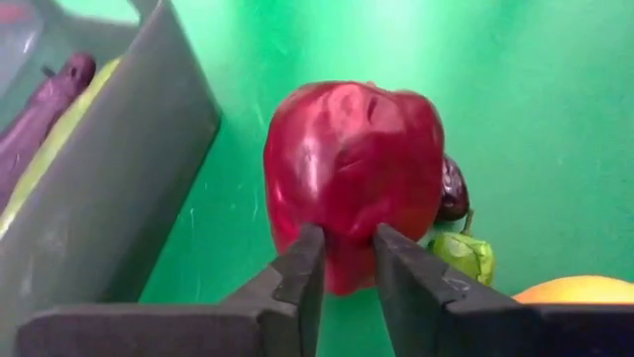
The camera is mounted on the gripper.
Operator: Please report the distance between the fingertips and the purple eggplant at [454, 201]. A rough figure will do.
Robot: 62mm
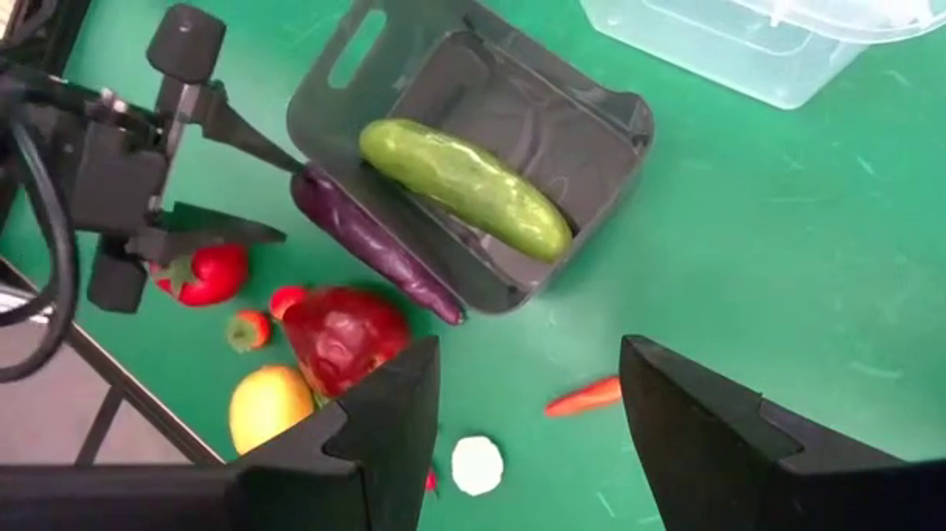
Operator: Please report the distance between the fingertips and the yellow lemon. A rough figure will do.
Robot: 311mm
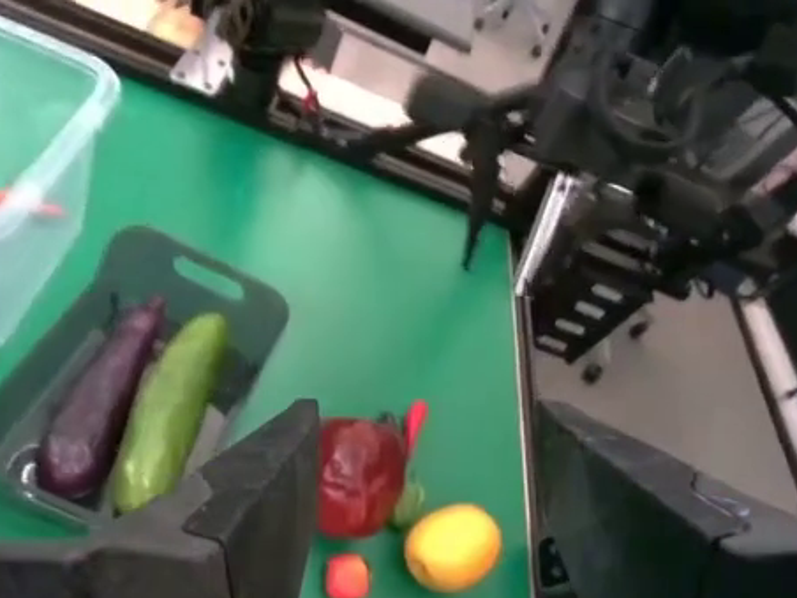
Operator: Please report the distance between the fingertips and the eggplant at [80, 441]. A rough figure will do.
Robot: 313mm
